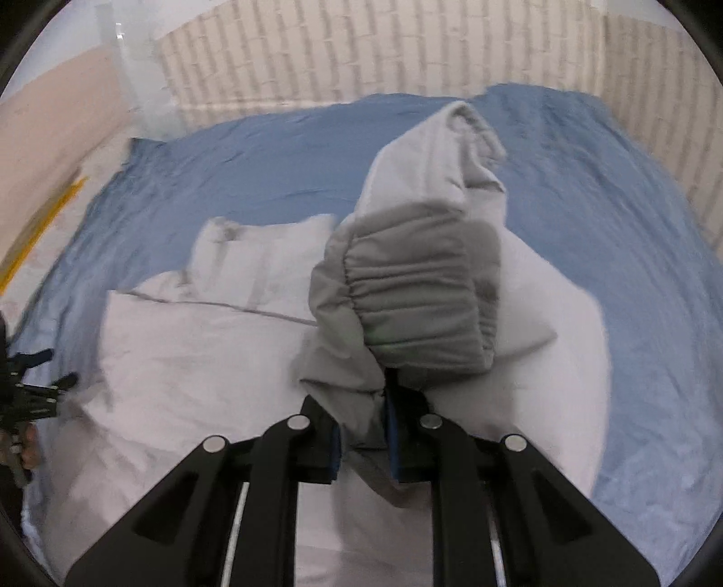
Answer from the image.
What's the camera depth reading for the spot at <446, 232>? Around 76 mm
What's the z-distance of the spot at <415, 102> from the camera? Around 739 mm
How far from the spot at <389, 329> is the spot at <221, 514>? Around 73 mm
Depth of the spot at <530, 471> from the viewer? Around 51 mm
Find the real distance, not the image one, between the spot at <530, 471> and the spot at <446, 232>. Around 70 mm
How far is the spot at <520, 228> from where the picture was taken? Around 364 mm
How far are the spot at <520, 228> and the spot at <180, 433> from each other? Around 511 mm
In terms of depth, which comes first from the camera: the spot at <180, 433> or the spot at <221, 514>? The spot at <221, 514>
